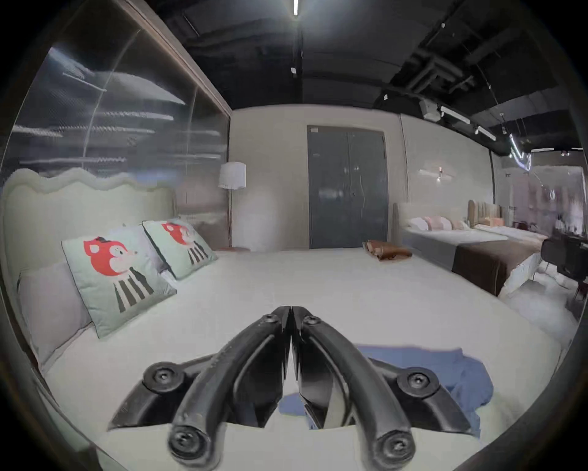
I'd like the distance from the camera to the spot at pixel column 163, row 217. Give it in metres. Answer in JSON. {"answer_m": 1.16}
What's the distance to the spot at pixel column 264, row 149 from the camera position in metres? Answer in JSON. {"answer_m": 2.73}
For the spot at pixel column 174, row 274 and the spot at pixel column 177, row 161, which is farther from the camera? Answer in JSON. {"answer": "spot at pixel column 177, row 161"}
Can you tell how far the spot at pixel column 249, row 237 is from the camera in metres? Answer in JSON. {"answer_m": 2.93}
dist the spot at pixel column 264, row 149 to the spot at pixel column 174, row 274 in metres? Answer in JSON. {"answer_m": 2.58}
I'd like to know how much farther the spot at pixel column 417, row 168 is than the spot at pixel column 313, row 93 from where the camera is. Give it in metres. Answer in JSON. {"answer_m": 0.42}
